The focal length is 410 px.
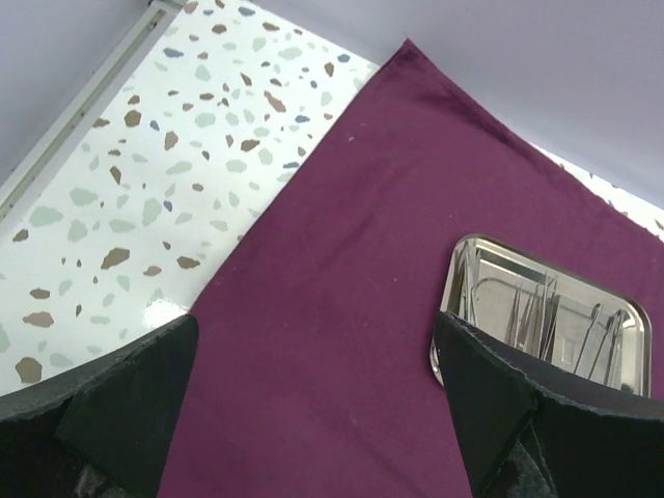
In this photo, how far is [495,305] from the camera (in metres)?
0.411

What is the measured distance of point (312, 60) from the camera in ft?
1.497

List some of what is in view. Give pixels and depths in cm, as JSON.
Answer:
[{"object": "cloth", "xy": [342, 281], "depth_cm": 38.1}, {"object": "tray", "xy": [545, 312], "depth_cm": 42.3}]

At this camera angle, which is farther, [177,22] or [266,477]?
[177,22]

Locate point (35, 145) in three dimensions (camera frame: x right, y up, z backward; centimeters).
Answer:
(-27.5, 9.7, -36.3)

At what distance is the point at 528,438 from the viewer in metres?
0.080

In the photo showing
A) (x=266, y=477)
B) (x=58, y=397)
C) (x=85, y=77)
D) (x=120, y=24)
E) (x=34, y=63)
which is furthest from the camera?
(x=120, y=24)

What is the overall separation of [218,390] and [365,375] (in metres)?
0.125

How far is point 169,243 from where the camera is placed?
1.161ft

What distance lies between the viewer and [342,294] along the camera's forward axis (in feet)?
1.235

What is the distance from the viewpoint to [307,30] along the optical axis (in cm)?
47.3

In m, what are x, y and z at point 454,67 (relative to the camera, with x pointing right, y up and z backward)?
(0.136, 0.215, -0.469)

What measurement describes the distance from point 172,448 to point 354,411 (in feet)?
0.479

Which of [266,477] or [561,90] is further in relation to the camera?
[561,90]

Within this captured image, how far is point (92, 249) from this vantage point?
0.337m

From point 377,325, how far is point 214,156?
224 millimetres

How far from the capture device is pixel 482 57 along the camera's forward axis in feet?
1.457

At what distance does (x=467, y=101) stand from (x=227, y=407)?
1.390 ft
